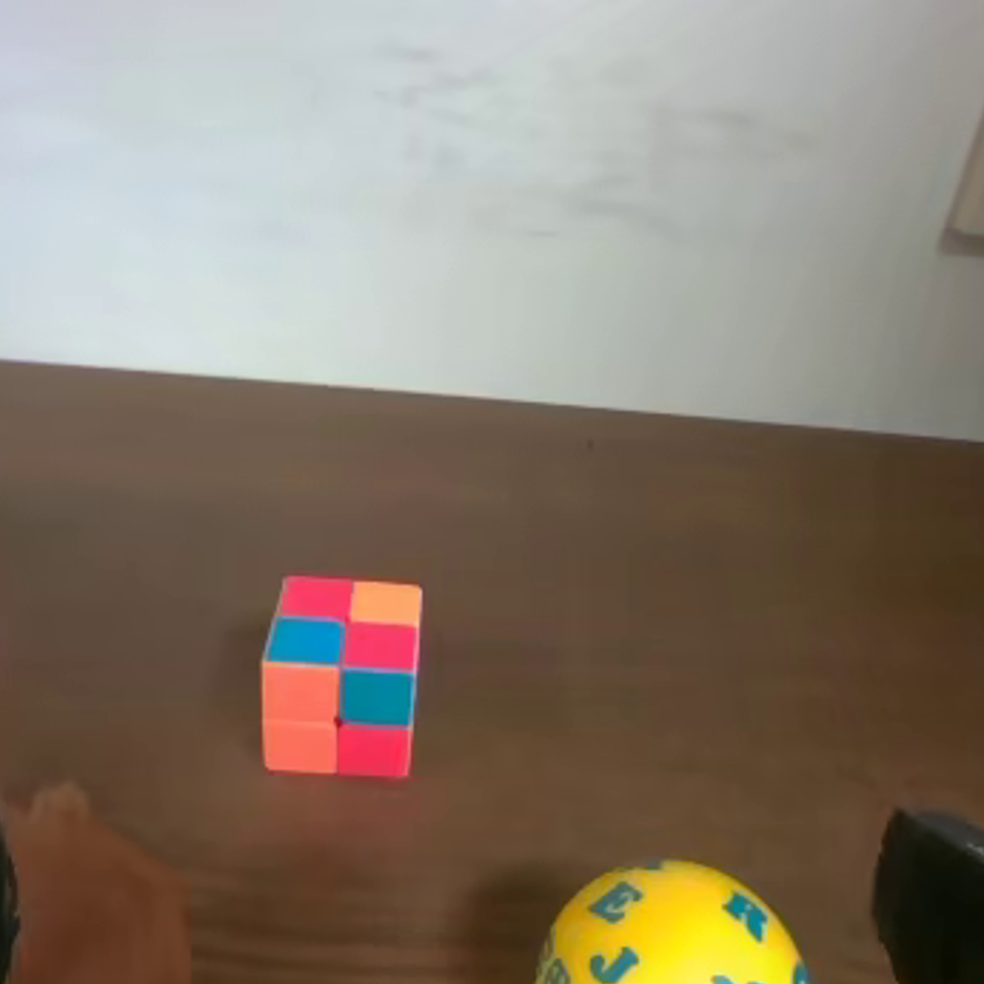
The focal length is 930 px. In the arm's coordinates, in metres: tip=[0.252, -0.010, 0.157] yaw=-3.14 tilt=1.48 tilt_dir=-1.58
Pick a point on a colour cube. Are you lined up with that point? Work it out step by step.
Colour cube: pixel (340, 654)
Spot straight below the gripper: below the picture
Gap right in the picture ≈ -0.029 m
Gap up in the picture ≈ 0.179 m
Picture right, in the arm's axes = (cos(yaw), sin(yaw)) = (cos(-3.14), sin(-3.14)) = (-1.000, -0.002)
Picture up, in the arm's axes = (-sin(yaw), cos(yaw)) = (0.002, -1.000)
Move = gap right × picture right + gap up × picture up = -0.029 × (-1.000, -0.002) + 0.179 × (0.002, -1.000) = (0.029, -0.179) m
Goal = tip + move = (0.252, -0.010) + (0.029, -0.179) = (0.281, -0.189) m
Distance to move = √(0.029² + (-0.179)²) = 0.181 m
Lined up (within 0.02 m)? 0.181 ≥ 0.02, so no
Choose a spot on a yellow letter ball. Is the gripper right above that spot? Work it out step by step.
Yellow letter ball: pixel (671, 954)
Spot straight below the gripper: below the picture
Gap right in the picture ≈ 0.057 m
Gap up in the picture ≈ 0.065 m
Picture right, in the arm's axes = (cos(yaw), sin(yaw)) = (cos(-3.14), sin(-3.14)) = (-1.000, -0.002)
Picture up, in the arm's axes = (-sin(yaw), cos(yaw)) = (0.002, -1.000)
Move = gap right × picture right + gap up × picture up = 0.057 × (-1.000, -0.002) + 0.065 × (0.002, -1.000) = (-0.057, -0.065) m
Goal = tip + move = (0.252, -0.010) + (-0.057, -0.065) = (0.195, -0.075) m
Distance to move = √((-0.057)² + (-0.065)²) = 0.086 m
Lined up (within 0.02 m)? 0.086 ≥ 0.02, so no
